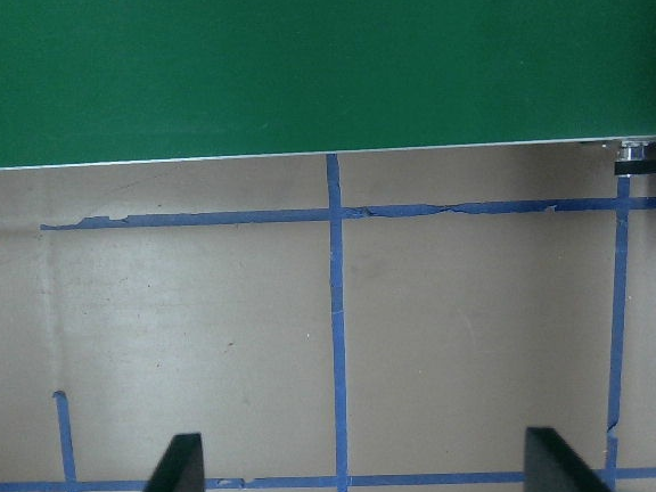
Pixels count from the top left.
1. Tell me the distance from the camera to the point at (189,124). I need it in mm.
365
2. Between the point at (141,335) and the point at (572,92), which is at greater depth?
point at (141,335)
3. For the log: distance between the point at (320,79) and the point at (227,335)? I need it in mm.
229
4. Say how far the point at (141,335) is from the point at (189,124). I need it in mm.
198
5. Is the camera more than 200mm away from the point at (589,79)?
Yes
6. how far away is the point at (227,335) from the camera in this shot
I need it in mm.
457
